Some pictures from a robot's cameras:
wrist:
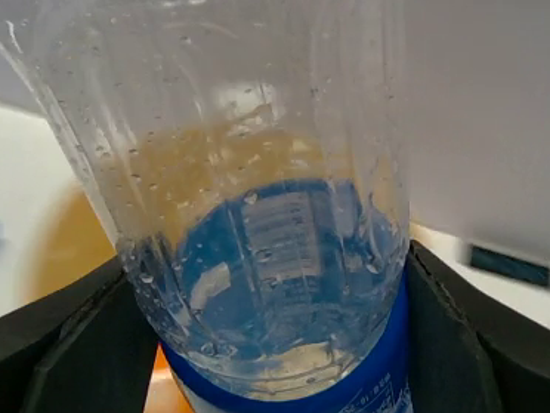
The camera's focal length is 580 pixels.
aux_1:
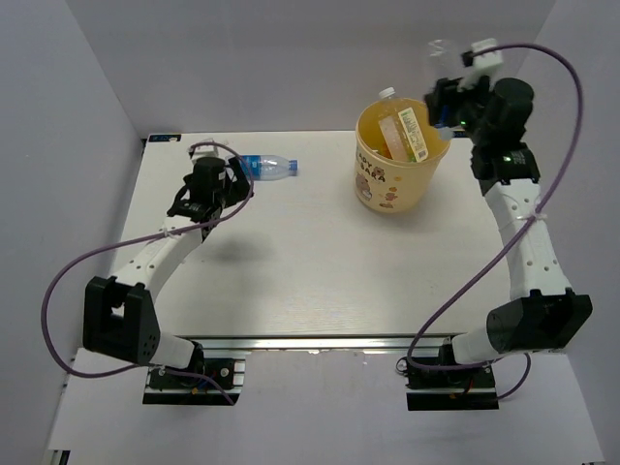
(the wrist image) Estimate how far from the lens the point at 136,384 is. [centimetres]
About 12.6 cm.
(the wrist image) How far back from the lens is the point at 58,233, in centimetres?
About 34.6 cm.
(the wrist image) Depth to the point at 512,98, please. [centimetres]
About 48.0 cm.
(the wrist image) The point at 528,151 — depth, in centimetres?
About 52.0 cm.
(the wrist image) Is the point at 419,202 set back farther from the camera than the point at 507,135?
Yes.
